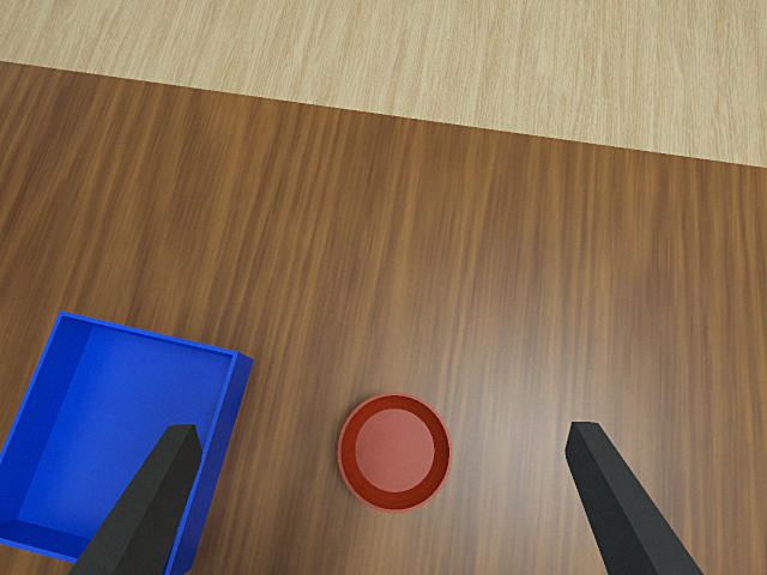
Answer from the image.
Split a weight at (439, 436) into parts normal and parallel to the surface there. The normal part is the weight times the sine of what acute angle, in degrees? 25
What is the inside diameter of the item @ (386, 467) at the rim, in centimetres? 7.2
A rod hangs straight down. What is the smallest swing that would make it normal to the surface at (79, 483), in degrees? 0
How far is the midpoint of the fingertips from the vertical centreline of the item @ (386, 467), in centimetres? 1.4
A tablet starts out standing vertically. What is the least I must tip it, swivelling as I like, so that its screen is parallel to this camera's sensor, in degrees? 74
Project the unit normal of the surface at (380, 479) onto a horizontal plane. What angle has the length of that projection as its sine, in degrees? 1
